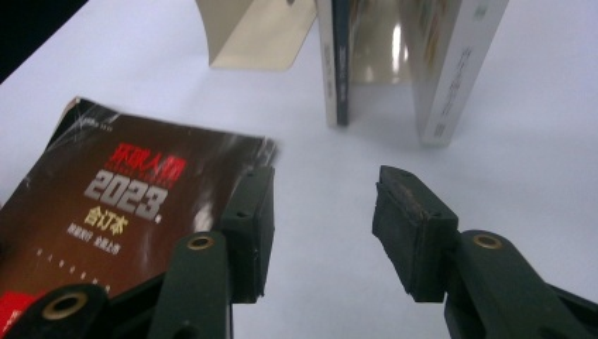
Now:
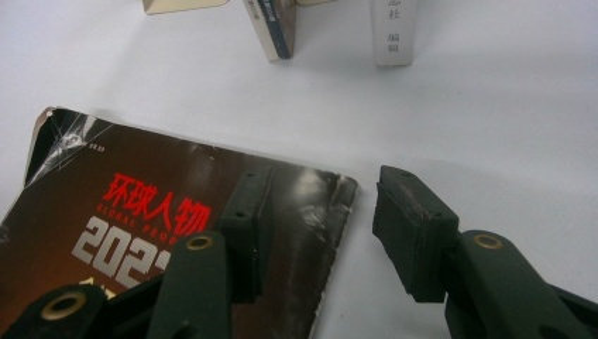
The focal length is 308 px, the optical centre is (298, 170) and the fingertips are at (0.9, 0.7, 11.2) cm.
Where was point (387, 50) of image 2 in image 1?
[433, 133]
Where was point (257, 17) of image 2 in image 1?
[330, 95]
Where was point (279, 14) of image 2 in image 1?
[347, 94]
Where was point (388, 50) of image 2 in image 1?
[434, 133]
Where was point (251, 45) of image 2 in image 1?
[312, 111]
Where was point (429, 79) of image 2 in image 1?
[465, 159]
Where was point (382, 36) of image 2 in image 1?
[432, 123]
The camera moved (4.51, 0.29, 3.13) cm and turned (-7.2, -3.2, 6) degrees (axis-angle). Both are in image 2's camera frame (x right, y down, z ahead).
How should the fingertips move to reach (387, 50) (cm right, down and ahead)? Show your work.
In image 1: (433, 133)
Lens distortion: small
Corrected for the turn = (433, 133) rotated by (7.2, 3.2, -6) degrees = (451, 76)
Disparity in x = 451 - 387 = 64 px
Pixels from centre = 451 - 298 = 153 px
Depth = (focal length * move right - pixels from centre * move ahead) / disparity = (308 * 4.51 - 153 * 3.13) / 64 = (1389.08 - 478.89) / 64 = 910.19 / 64 = 14.2 cm
Right of the camera = (x - centre x) * depth / focal length = (387 - 298) * 14.2 / 308 = 4.1 cm
Down from the camera = (y - centre y) * depth / focal length = (50 - 170) * 14.2 / 308 = -5.5 cm
From the fingertips = (right, down, depth) - fingertips = (4.1, -5.5, 14.2) - (0.9, 0.7, 11.2) = (3.2, -6.2, 3.0) cm
Between the fingers? no
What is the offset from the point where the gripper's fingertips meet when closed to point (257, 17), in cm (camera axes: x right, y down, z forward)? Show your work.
In image 1: (330, 95)
Lens distortion: small
Corrected for the turn = (330, 95) rotated by (7.2, 3.2, -6) degrees = (339, 48)
Disparity in x = 339 - 257 = 82 px
Pixels from centre = 339 - 298 = 41 px
Depth = (focal length * move right - pixels from centre * move ahead) / disparity = (308 * 4.51 - 41 * 3.13) / 82 = (1389.08 - 128.33) / 82 = 1260.75 / 82 = 15.4 cm
Right of the camera = (x - centre x) * depth / focal length = (257 - 298) * 15.4 / 308 = -2.0 cm
Down from the camera = (y - centre y) * depth / focal length = (17 - 170) * 15.4 / 308 = -7.7 cm
From the fingertips = (right, down, depth) - fingertips = (-2.0, -7.7, 15.4) - (0.9, 0.7, 11.2) = (-2.9, -8.4, 4.2) cm
Between the fingers? no
